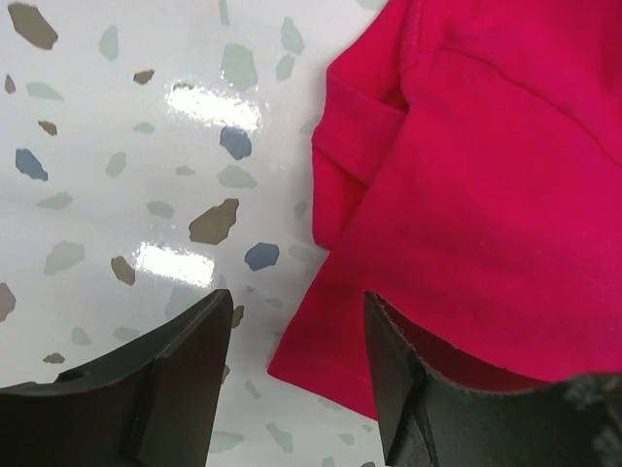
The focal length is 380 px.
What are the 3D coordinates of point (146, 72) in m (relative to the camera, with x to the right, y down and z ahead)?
(-0.072, -0.069, 0.157)

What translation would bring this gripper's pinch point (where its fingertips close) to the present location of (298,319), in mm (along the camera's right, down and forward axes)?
(0, 13, 23)

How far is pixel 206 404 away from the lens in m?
0.113

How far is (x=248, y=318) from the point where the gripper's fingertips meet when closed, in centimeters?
3.7

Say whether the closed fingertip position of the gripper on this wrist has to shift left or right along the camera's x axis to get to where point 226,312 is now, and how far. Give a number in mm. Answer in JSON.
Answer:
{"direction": "left", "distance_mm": 25}

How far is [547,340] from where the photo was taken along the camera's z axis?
170 millimetres

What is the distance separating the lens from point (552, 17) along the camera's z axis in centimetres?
16.4

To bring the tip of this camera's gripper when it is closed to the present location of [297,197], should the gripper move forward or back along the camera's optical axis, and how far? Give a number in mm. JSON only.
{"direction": "forward", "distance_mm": 21}

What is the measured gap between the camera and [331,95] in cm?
15.2

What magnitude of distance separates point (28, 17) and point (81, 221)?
8.4 cm

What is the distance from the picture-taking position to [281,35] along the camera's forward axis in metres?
0.160

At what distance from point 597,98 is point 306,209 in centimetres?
13.4

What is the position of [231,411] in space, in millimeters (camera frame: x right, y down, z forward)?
(-40, 82, 178)

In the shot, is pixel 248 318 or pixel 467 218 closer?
pixel 467 218

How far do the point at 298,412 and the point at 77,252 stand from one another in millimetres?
124

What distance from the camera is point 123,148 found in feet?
0.526

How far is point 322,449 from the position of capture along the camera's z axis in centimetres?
18.4

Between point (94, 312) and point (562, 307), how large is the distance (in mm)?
206

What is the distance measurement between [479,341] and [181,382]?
5.22 inches

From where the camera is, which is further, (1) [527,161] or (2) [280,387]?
(2) [280,387]

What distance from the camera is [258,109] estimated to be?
0.535 feet

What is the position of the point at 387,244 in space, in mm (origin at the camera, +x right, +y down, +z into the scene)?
(29, 3, 157)

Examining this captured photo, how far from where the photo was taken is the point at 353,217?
15.4cm

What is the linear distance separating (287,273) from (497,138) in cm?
10.6
